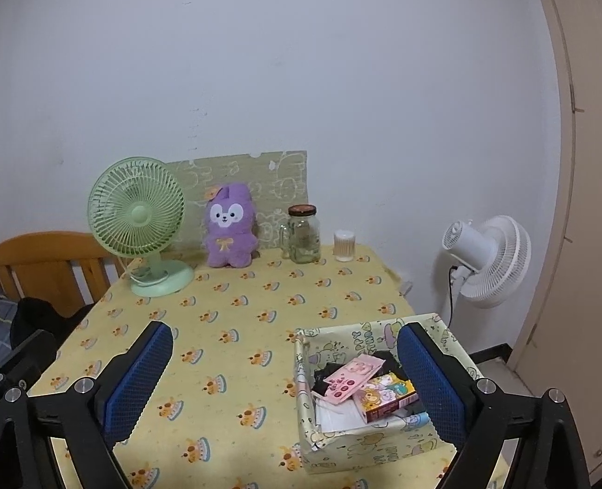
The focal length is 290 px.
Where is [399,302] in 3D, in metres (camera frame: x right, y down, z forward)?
(0.200, 0.117, 0.551)

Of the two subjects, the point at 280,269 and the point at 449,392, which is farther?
the point at 280,269

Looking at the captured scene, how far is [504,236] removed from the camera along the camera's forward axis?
0.677m

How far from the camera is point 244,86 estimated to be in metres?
0.669

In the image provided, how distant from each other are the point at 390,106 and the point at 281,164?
35.5 cm

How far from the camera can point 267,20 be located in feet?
1.972

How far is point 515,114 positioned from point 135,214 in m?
1.187

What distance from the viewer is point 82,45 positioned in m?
0.532

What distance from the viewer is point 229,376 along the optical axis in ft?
1.268

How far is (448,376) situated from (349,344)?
285 mm

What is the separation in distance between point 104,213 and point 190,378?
1.160 ft

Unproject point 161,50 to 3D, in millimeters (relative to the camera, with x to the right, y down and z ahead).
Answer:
(-379, -547, 595)

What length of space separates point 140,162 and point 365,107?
0.588 meters

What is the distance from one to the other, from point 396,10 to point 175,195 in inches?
31.78

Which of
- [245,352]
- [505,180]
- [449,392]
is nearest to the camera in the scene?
[449,392]

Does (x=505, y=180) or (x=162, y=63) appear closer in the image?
(x=162, y=63)

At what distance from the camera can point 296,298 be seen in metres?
0.590

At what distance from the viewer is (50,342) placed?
0.099 m

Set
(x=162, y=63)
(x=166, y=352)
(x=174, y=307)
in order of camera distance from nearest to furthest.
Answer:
(x=166, y=352)
(x=174, y=307)
(x=162, y=63)

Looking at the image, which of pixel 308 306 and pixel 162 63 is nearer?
pixel 308 306

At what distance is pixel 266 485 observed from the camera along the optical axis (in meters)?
0.225

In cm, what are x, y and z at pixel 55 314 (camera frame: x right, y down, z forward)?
(-85.4, 24.9, 70.9)

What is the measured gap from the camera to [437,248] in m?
0.892
